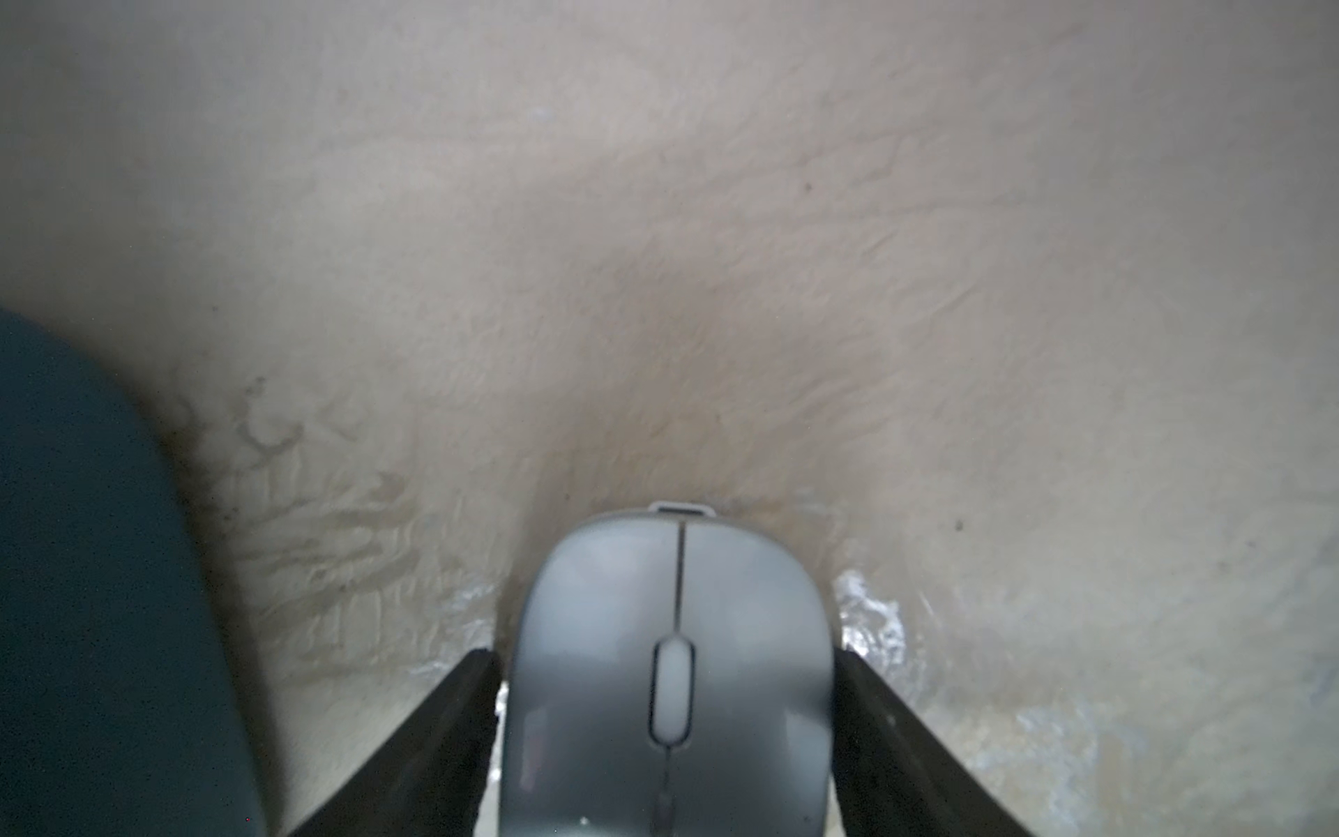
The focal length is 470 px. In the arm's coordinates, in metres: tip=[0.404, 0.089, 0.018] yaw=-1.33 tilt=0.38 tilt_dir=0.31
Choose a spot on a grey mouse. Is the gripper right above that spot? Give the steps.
Grey mouse: at (671, 695)
Where the gripper would land: (664, 682)
Error right in the image: about 0.001 m
Error up in the image: about 0.010 m (measured parallel to the ground, though from here the point appears below the landing spot)
Image right, in the arm's axes = (cos(yaw), sin(yaw)) = (cos(-1.33), sin(-1.33)) = (0.238, -0.971)
Image up, in the arm's axes = (-sin(yaw), cos(yaw)) = (0.971, 0.238)
Move = error right * image right + error up * image up = 0.001 * (0.238, -0.971) + 0.010 * (0.971, 0.238) = (0.010, 0.001) m
Target = tip + move = (0.404, 0.089) + (0.010, 0.001) = (0.414, 0.090) m
Distance to move = sqrt(0.010^2 + 0.001^2) = 0.010 m
Lined up (within 0.02 m)? 0.010 < 0.02, so yes
